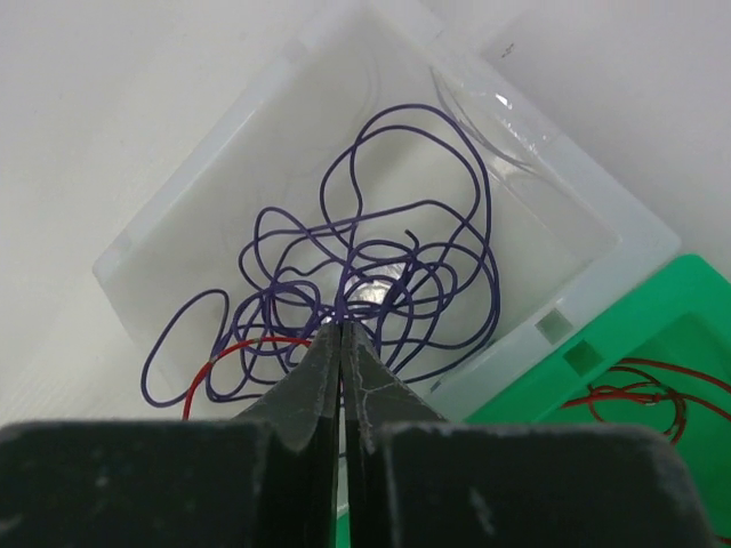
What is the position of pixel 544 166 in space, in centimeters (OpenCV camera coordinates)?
(4.6, -2.8, 12.9)

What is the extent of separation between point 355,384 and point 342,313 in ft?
0.405

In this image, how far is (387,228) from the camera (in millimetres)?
216

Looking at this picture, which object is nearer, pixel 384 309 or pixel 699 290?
pixel 699 290

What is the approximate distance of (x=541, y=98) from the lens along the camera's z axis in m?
0.203

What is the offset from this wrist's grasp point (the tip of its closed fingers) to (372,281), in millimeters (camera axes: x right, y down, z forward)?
(11, -14, 66)

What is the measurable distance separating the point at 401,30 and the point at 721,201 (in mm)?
132

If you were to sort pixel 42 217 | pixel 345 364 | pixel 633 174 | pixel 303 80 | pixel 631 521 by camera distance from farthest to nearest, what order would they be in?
1. pixel 42 217
2. pixel 633 174
3. pixel 303 80
4. pixel 345 364
5. pixel 631 521

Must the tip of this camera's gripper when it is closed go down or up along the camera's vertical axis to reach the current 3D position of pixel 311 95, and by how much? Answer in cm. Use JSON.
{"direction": "up", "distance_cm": 7.8}

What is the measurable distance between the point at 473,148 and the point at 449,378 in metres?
0.105

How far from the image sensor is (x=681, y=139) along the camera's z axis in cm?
18.7

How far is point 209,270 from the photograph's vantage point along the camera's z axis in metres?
0.223

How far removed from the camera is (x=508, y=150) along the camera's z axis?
0.460 ft

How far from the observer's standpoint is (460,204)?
0.208 m

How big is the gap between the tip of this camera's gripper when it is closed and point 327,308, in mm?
73

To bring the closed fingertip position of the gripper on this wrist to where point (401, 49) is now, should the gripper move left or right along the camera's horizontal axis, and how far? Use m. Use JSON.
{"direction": "right", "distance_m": 0.019}

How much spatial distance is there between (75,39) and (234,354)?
0.220 meters

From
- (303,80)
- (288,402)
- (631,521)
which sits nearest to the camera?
(631,521)

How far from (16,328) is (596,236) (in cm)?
32.4

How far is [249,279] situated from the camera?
24.4 cm

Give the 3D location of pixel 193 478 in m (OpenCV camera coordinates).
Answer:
(-0.011, 0.013, 0.031)

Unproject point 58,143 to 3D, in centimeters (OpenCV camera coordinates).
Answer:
(-18.6, -7.9, 29.0)

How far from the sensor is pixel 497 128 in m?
0.137

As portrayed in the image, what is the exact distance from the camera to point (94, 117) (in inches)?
11.08

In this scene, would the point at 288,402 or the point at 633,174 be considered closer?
the point at 288,402

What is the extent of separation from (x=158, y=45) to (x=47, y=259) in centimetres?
14.3

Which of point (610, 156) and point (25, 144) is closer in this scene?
point (610, 156)
